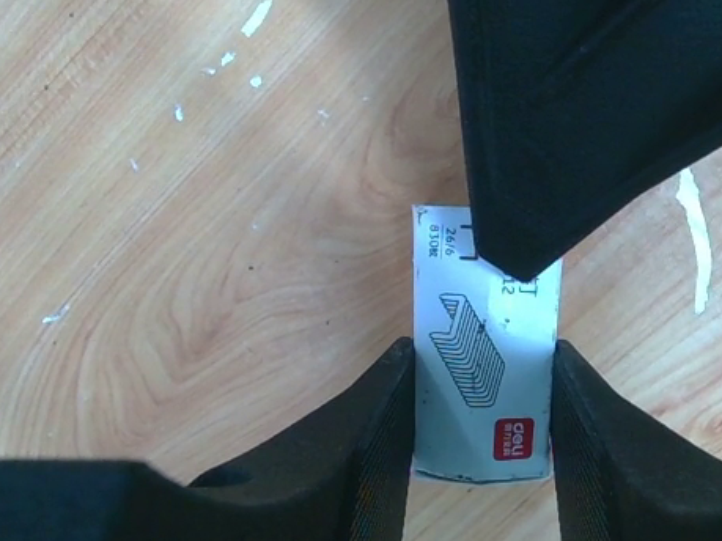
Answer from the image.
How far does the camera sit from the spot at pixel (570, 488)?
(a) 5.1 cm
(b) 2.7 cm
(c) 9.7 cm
(c) 9.7 cm
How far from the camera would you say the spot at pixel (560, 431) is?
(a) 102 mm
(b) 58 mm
(a) 102 mm
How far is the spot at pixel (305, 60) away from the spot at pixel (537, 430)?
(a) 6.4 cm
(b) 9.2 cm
(b) 9.2 cm
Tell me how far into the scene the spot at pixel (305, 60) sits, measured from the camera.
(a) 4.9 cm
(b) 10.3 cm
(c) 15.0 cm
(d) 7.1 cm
(c) 15.0 cm
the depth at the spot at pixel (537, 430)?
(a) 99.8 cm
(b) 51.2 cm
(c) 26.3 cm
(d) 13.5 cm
(d) 13.5 cm
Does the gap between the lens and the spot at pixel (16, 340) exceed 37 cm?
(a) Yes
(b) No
(b) No
